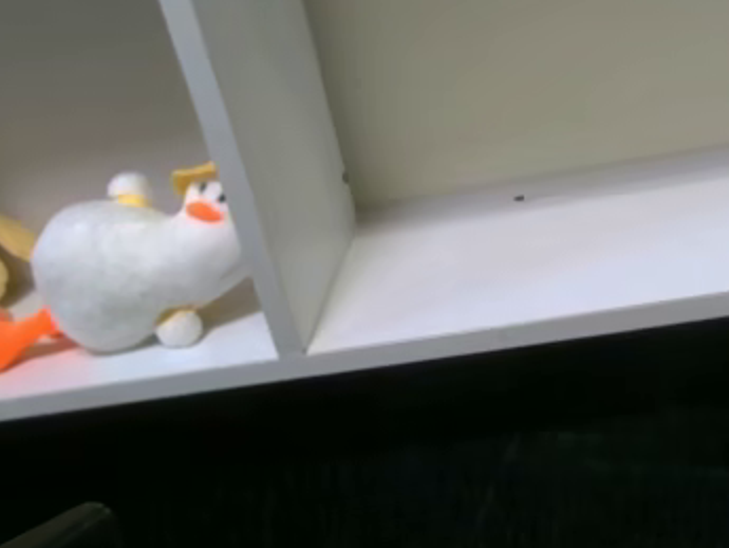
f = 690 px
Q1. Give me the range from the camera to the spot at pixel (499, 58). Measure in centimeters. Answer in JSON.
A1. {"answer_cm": 44.6}

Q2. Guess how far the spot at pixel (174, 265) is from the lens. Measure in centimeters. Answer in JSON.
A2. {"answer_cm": 34.5}

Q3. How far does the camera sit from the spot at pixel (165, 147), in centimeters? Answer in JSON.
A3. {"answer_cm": 46.7}

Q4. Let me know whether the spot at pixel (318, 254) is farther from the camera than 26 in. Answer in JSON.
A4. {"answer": false}

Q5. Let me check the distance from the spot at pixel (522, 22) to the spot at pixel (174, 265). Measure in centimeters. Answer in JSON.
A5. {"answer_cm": 26.1}

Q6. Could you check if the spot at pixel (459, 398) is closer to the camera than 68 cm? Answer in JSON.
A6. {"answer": true}

